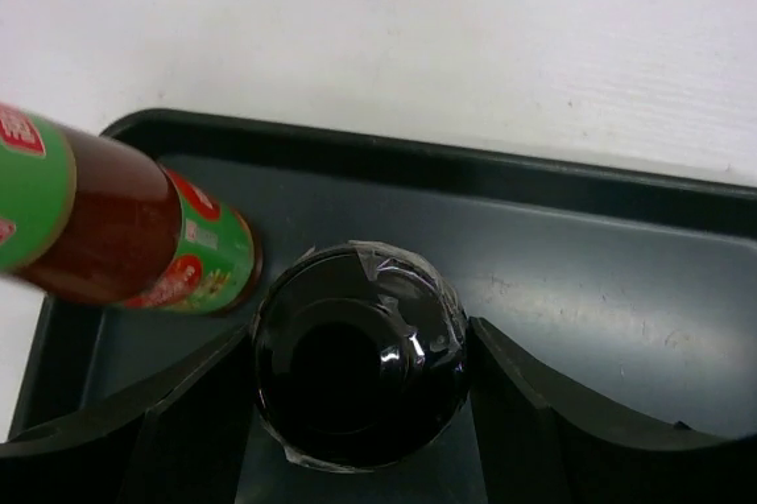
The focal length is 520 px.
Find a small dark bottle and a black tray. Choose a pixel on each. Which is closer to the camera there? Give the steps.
Small dark bottle: at (358, 330), depth: about 12.3 cm
Black tray: at (645, 284), depth: about 22.8 cm
Compare the depths: 12.3 < 22.8
Closer to the camera: small dark bottle
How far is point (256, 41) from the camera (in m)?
0.267
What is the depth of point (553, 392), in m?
0.090
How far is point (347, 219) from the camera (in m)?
0.248
